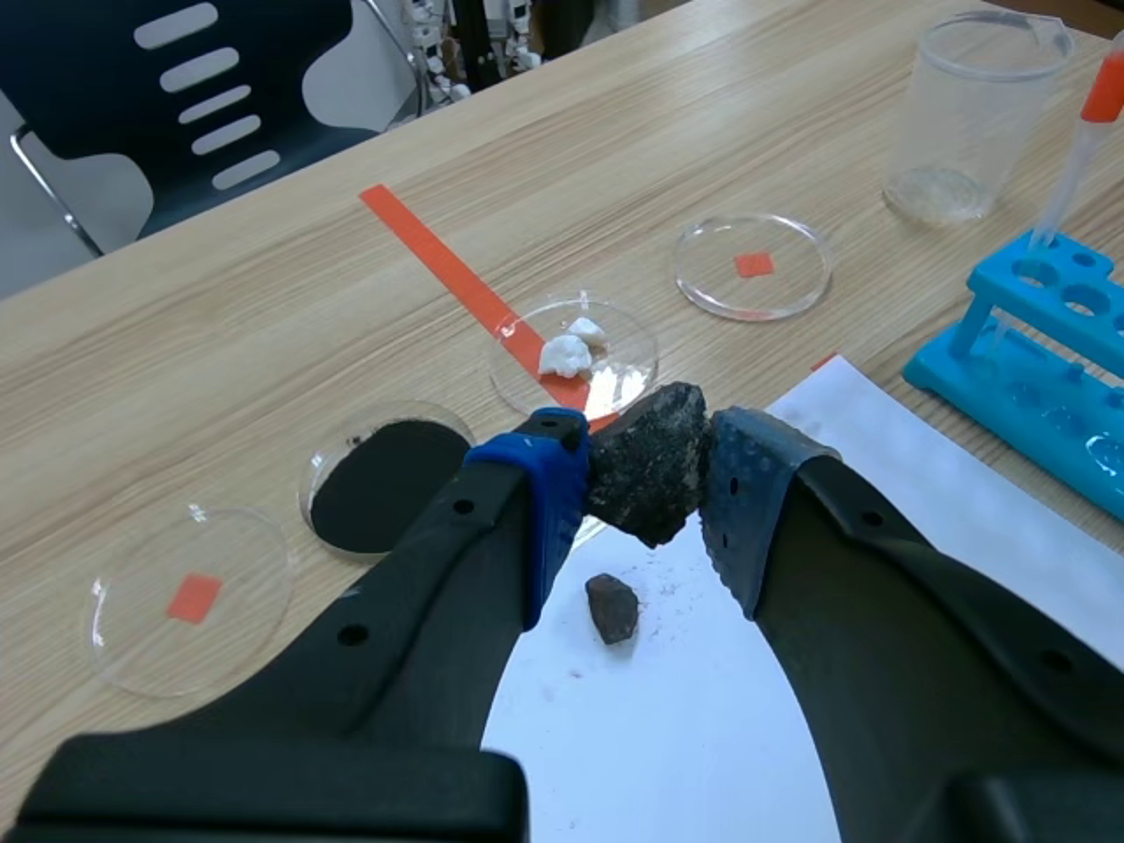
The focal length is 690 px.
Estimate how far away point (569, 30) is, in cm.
198.7
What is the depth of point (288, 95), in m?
1.02
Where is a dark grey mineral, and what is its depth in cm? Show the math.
Pixel: (648, 453)
Edges: (591, 457), (705, 468)
Apparent span = sqrt((705 - 591)^2 + (468 - 457)^2) = 115 px
Physical span: about 2.5 cm
Depth = focal length * physical span / apparent span = 690 * 2.5 / 115 = 15.0 cm
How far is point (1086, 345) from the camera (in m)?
0.27
